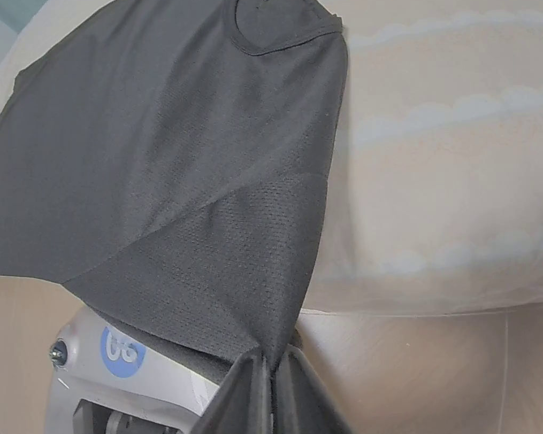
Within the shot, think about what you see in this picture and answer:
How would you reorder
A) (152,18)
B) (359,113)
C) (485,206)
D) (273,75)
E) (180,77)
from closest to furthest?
(485,206) → (359,113) → (273,75) → (180,77) → (152,18)

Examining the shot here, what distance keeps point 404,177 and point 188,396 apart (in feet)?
1.064

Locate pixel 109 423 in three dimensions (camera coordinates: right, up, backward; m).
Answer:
(-0.268, -0.350, -0.359)

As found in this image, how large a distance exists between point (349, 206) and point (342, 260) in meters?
0.028

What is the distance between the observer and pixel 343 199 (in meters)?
0.138

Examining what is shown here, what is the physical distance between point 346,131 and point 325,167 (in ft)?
0.087

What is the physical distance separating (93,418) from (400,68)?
24.34 inches

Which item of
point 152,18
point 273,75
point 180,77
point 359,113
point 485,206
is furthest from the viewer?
point 152,18

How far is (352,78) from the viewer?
6.17 inches

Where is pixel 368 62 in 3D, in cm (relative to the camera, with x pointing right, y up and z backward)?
(6.3, 9.8, -15.7)

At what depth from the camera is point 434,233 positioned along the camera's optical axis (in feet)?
0.413

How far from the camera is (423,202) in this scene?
12.8 centimetres

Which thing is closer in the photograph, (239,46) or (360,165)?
(360,165)

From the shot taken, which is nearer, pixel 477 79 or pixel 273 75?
pixel 477 79

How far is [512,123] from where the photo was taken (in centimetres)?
11.6

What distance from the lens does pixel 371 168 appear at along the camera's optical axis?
137 millimetres

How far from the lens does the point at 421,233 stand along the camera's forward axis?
128mm

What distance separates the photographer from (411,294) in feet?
0.455

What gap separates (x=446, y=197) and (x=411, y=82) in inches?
2.83

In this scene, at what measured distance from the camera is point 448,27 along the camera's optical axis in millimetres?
145

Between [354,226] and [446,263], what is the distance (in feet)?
0.169

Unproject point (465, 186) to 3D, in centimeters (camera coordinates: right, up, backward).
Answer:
(9.7, 1.5, -12.1)
